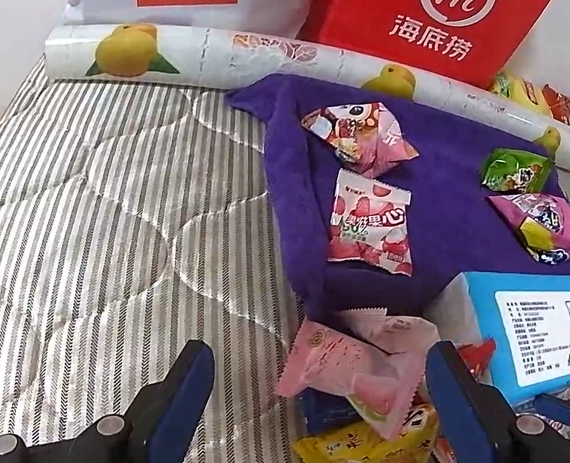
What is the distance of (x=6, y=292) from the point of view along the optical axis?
19.9 cm

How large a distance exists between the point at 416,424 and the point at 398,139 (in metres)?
0.214

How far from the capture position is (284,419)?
205 mm

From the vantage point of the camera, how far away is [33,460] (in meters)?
0.064

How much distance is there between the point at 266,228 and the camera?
0.912ft

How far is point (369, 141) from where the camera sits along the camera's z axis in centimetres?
30.3

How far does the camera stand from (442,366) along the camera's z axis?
99 millimetres

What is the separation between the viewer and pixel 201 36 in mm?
303

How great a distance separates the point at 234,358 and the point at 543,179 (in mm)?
355

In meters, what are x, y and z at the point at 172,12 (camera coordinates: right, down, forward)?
(-0.102, -0.191, 0.293)

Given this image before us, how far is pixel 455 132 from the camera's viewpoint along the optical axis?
386 mm

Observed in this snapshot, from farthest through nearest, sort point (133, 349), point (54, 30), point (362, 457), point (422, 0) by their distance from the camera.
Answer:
point (422, 0) > point (54, 30) > point (133, 349) > point (362, 457)

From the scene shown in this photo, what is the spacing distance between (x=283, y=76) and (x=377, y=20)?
128 mm

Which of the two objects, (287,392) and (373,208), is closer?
(287,392)

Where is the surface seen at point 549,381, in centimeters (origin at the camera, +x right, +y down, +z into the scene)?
(16.5, 9.4, 19.2)

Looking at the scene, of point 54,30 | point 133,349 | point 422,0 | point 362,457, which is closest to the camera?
point 362,457

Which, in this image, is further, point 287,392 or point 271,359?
point 271,359

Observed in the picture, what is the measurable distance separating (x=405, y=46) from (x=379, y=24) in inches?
1.64

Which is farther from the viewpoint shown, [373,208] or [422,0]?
[422,0]

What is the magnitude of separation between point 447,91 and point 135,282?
0.343 meters

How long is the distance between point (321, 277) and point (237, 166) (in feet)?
0.433

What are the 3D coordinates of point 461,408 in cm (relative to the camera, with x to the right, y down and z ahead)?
(4.3, 4.4, 8.2)

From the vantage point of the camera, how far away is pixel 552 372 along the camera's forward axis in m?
0.196
